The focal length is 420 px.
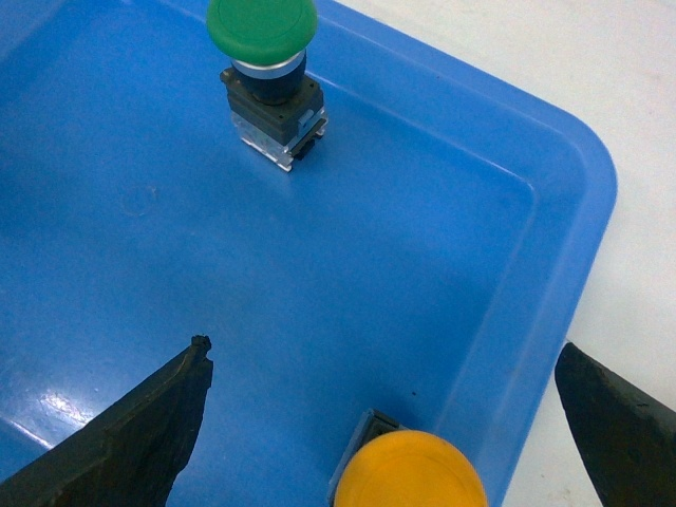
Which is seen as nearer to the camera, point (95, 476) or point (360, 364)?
point (95, 476)

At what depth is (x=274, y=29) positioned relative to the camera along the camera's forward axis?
14.3 cm

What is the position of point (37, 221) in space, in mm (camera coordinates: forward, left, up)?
(201, 144, 22)

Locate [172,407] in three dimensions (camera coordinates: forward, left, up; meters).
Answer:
(0.082, 0.033, -0.027)

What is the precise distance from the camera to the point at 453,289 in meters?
0.197

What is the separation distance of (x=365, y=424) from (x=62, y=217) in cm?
16.9

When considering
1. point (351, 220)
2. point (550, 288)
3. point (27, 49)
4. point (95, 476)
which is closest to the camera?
point (95, 476)

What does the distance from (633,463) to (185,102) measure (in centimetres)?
23.3

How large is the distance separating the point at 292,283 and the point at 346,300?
26 mm

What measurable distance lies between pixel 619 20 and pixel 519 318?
0.211 m

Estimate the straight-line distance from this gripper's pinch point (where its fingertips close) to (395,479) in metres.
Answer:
0.028

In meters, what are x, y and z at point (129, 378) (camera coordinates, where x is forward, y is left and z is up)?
(0.180, 0.091, -0.047)

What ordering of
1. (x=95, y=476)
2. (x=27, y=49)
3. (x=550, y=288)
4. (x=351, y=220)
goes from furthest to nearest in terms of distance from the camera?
(x=27, y=49)
(x=351, y=220)
(x=550, y=288)
(x=95, y=476)

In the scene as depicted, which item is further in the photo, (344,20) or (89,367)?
(344,20)

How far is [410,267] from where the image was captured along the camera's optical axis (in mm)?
200

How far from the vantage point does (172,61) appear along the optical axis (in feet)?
0.757

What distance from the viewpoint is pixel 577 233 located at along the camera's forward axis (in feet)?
0.584

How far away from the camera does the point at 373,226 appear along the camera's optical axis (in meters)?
0.205

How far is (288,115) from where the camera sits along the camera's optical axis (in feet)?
0.572

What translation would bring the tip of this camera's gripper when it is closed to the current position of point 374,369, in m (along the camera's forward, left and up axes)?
(0.084, -0.004, -0.021)

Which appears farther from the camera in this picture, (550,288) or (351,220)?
(351,220)

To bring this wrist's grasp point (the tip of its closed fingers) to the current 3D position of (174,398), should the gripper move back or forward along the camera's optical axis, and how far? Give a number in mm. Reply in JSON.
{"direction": "back", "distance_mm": 19}

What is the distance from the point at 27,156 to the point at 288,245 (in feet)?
0.455

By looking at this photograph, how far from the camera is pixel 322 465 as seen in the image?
172mm

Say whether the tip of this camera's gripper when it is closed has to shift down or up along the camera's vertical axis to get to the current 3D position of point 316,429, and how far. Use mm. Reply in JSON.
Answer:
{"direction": "down", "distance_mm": 44}

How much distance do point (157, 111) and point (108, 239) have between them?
0.239 ft

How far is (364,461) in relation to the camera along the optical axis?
0.105 metres
